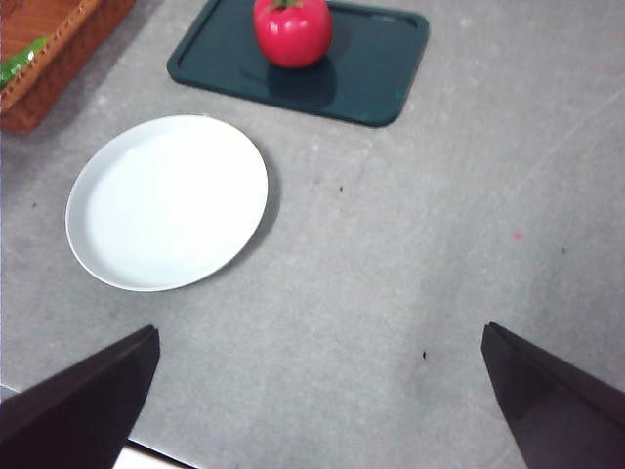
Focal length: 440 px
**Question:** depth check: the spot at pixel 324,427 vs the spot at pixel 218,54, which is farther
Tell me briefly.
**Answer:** Farther: the spot at pixel 218,54

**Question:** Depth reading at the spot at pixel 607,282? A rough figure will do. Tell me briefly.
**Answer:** Somewhere near 0.35 m.

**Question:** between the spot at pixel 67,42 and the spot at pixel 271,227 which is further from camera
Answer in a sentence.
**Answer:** I think the spot at pixel 67,42.

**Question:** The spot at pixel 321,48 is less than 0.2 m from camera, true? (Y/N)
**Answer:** N.

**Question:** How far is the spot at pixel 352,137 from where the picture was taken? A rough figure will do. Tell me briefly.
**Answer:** About 0.44 m from the camera.

